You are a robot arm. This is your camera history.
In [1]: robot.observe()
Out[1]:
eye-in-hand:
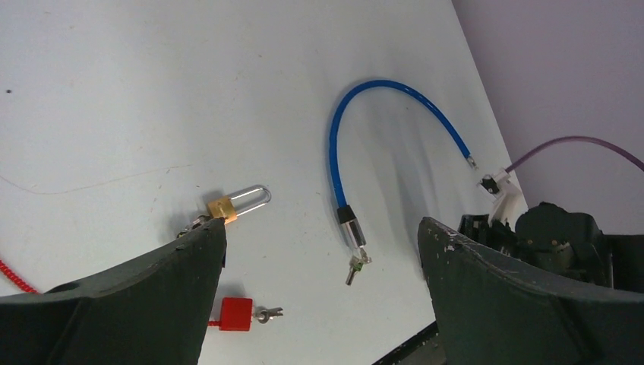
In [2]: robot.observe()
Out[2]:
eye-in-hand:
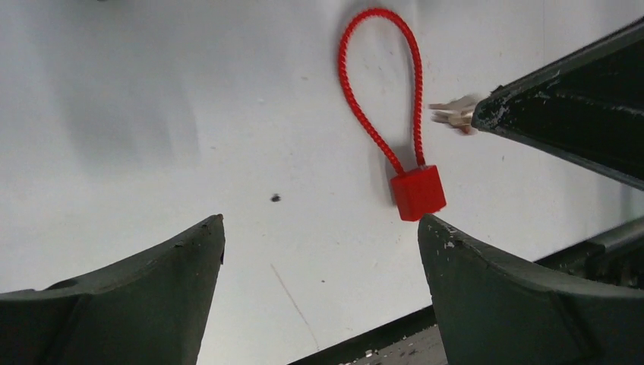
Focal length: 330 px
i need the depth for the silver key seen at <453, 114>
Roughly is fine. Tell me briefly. 247 mm.
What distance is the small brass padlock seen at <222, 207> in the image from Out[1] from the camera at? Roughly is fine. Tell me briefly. Roughly 372 mm from the viewpoint.
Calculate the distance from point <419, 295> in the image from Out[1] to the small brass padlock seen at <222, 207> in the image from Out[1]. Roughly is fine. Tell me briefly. Roughly 337 mm.
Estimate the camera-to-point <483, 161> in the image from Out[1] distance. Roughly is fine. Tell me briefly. About 705 mm.
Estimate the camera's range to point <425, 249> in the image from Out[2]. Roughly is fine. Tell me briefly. I'd estimate 138 mm.
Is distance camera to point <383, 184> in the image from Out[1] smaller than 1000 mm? yes
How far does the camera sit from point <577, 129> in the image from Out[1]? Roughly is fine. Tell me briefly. That's 699 mm.
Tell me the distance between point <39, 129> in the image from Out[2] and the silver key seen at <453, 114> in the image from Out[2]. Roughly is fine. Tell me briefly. I'd say 250 mm.
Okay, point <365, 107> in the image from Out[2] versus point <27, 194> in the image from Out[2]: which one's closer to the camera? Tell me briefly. Pretty sure it's point <27, 194> in the image from Out[2].
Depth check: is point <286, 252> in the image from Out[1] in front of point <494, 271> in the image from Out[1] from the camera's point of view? no
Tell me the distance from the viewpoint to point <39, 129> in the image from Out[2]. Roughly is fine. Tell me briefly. 146 mm or so.
